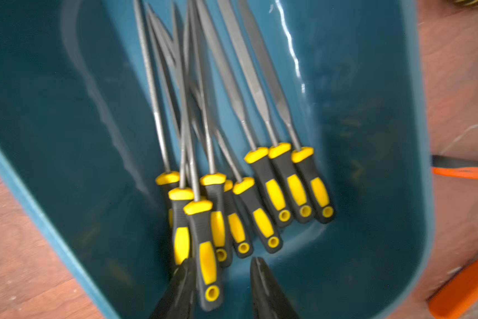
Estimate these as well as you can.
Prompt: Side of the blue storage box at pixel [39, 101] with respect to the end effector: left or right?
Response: left

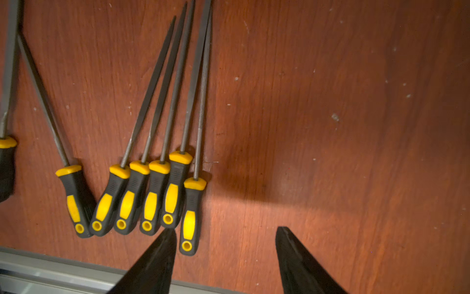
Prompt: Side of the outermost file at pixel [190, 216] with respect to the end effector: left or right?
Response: left

